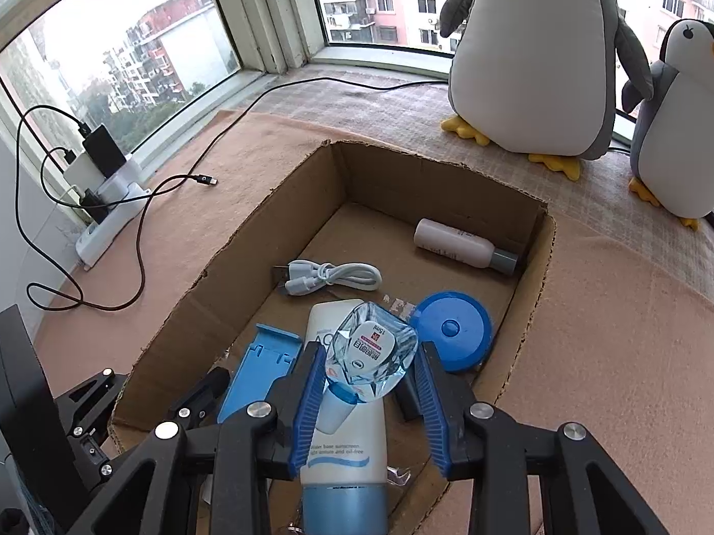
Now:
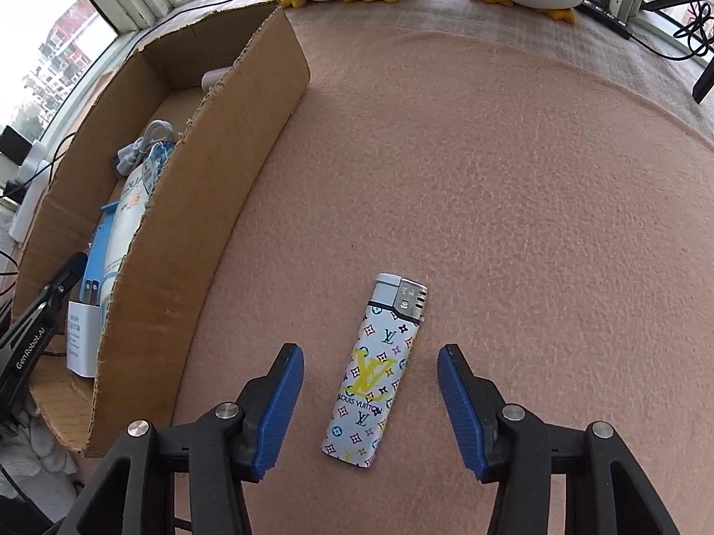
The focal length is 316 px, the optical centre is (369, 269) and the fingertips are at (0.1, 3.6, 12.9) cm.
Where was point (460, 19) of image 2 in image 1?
[627, 222]
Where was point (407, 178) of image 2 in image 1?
[594, 401]
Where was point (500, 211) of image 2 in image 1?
[638, 431]
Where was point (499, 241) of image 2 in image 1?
[633, 452]
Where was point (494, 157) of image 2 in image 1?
[644, 387]
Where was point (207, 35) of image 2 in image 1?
[431, 175]
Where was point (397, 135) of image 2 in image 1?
[591, 360]
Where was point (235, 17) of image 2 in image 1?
[480, 181]
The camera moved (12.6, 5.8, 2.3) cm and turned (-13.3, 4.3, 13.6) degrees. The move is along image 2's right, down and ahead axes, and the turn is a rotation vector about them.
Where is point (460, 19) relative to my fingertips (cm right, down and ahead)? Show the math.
Same point in image 1: (627, 222)
Lens distortion: too large to triangulate
Depth ~ 19.0 cm
Right of the camera ~ 7.4 cm
Down from the camera ~ -20.5 cm
From the fingertips = (right, down, depth) - fingertips = (7.4, -20.5, 19.0) - (0.1, 3.6, 12.9) = (7.3, -24.1, 6.1) cm
Would closing now pinch that exact spot? no
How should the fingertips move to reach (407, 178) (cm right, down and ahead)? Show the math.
Same point in image 1: (594, 401)
Lens distortion: too large to triangulate
Depth ~ 15.2 cm
Right of the camera = (x - centre x) * depth / focal length = (407 - 369) * 15.2 / 316 = 1.8 cm
Down from the camera = (y - centre y) * depth / focal length = (178 - 269) * 15.2 / 316 = -4.4 cm
From the fingertips = (right, down, depth) - fingertips = (1.8, -4.4, 15.2) - (0.1, 3.6, 12.9) = (1.7, -8.0, 2.3) cm
Would closing now pinch that exact spot? no
